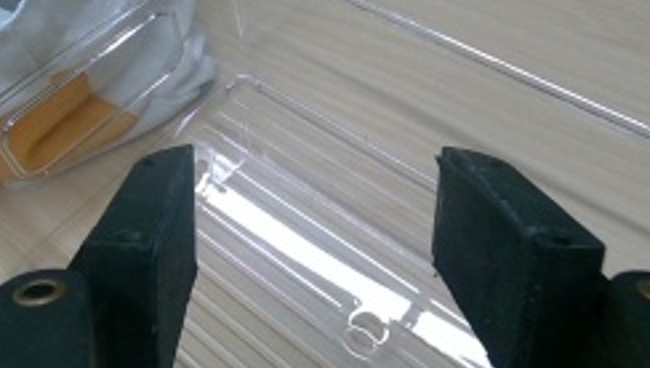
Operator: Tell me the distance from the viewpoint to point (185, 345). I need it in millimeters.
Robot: 215
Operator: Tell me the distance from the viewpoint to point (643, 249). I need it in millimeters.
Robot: 244
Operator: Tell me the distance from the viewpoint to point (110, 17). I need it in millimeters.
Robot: 210
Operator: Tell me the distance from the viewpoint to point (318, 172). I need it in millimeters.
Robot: 262
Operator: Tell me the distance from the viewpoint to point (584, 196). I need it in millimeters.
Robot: 258
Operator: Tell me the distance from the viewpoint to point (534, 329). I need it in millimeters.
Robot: 78
